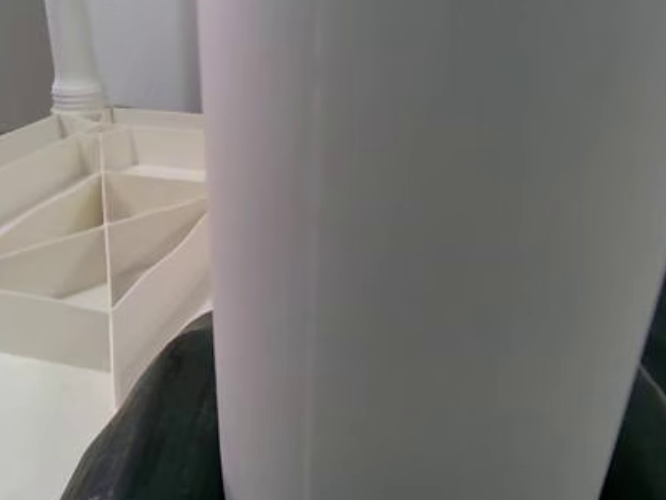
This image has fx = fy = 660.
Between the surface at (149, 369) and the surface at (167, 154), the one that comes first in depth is the surface at (149, 369).
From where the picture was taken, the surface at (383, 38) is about 4.9 cm away.
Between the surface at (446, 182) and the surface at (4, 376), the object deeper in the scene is the surface at (4, 376).
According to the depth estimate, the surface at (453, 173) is 5.2 cm from the camera.
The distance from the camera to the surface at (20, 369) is 29.4 cm.
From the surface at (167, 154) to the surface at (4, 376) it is 28.5 cm.
